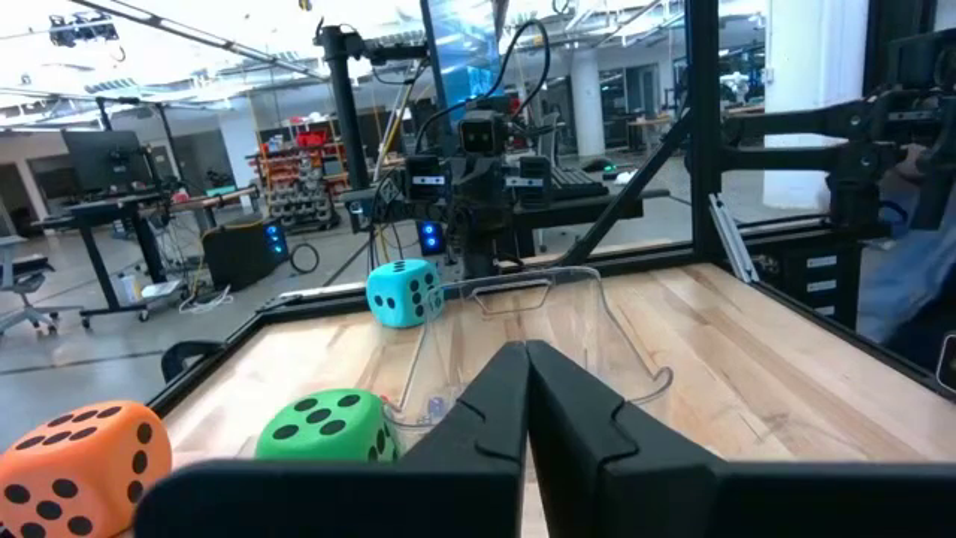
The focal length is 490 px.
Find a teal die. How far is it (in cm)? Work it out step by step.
Position in the image: (404, 292)
Edge pixels: (366, 302), (442, 285)
Size in the image = sqrt((442 - 366)**2 + (302 - 285)**2) = 78 px
Real size ~ 11.4 cm
Distance from the camera = focal length * real size / size in the image = 490 * 11.4 / 78 = 71.6 cm
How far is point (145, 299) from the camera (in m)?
4.18
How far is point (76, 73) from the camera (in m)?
4.79
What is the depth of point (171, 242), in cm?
474.9
